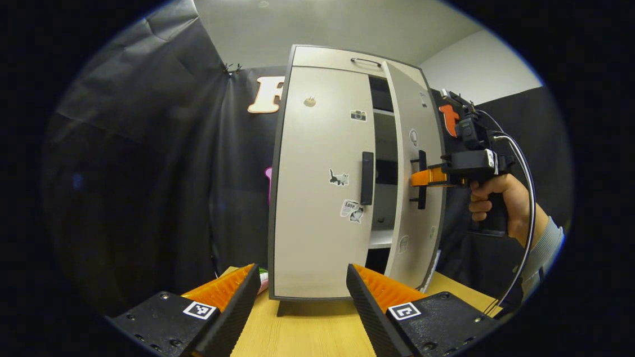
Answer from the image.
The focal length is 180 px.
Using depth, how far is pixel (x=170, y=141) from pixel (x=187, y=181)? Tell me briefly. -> They're about 20.1 centimetres apart.
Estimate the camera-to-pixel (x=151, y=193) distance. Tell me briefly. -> The depth is 36.6 centimetres.
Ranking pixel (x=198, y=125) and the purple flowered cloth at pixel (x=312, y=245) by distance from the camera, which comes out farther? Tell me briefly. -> There isn't a purple flowered cloth in this view.
